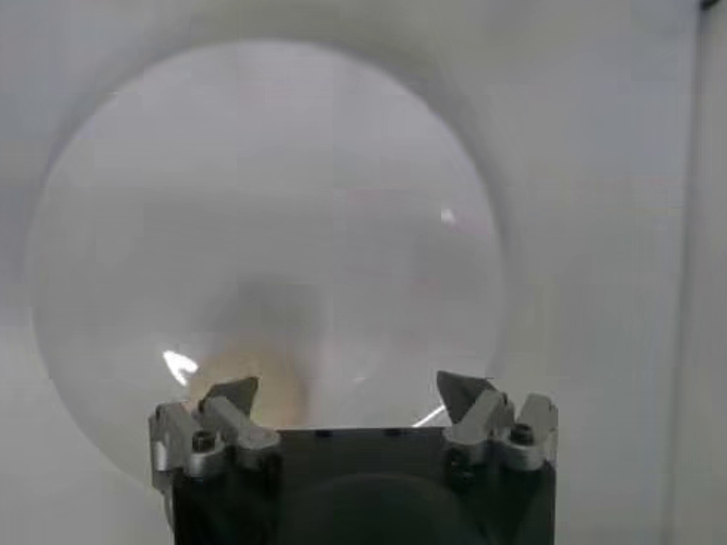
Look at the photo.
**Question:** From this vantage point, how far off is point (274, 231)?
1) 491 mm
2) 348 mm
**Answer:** 2

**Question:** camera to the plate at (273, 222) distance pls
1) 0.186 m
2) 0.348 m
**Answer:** 2

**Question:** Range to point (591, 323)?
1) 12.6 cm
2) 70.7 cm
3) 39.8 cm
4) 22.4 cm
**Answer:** 3

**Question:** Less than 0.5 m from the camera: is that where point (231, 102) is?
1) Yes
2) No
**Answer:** 1

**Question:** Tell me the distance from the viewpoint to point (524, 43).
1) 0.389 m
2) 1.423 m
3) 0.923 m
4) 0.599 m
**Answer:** 1

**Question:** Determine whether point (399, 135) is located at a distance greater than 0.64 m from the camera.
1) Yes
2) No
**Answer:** 2

